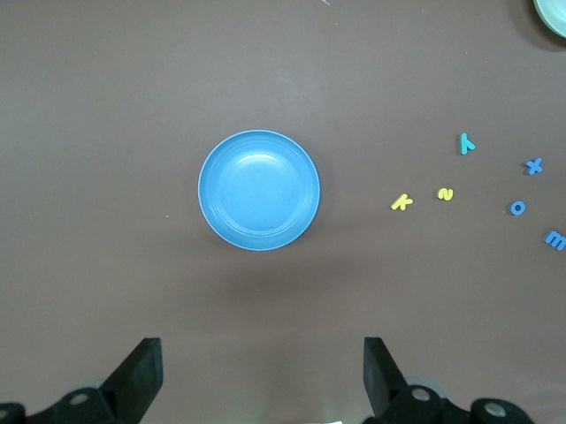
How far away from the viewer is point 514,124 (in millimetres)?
570

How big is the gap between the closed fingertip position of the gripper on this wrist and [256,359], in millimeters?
522

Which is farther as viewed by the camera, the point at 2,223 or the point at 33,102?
the point at 2,223

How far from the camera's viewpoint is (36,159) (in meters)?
0.563

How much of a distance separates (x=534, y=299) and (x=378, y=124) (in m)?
0.440

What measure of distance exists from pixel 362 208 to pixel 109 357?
0.540 metres

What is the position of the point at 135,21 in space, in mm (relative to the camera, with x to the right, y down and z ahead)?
(-233, -302, 528)

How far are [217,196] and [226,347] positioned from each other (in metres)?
0.284

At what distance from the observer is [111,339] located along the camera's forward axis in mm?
627

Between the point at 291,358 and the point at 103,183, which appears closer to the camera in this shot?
the point at 103,183

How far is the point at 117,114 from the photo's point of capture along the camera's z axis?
55.3 cm

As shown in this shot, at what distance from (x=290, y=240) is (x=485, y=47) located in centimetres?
44.3

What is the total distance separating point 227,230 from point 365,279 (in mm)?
260

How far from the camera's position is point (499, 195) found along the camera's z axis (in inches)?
23.32

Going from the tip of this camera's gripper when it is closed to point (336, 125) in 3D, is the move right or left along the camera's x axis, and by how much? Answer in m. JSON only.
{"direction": "right", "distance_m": 0.094}

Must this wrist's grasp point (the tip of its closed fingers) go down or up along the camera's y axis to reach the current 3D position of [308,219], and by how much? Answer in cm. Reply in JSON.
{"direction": "up", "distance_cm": 5.6}

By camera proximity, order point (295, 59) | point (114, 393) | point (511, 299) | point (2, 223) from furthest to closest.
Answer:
point (511, 299), point (2, 223), point (295, 59), point (114, 393)

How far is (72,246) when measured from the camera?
0.592 metres

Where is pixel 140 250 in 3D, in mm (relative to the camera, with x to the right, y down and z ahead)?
(-254, 60, 596)

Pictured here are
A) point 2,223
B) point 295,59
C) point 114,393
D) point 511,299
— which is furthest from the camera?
point 511,299

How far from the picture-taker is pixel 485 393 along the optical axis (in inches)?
26.21

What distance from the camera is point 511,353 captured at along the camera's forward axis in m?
0.651

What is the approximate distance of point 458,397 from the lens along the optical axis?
66.6cm

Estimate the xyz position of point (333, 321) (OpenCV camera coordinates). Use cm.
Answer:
(8.8, 19.5, 62.9)

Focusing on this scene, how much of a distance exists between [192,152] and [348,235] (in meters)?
0.300

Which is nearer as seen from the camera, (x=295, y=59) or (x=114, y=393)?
(x=114, y=393)

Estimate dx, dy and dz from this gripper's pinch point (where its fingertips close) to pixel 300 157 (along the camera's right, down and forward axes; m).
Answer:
(0.034, -0.157, 0.394)
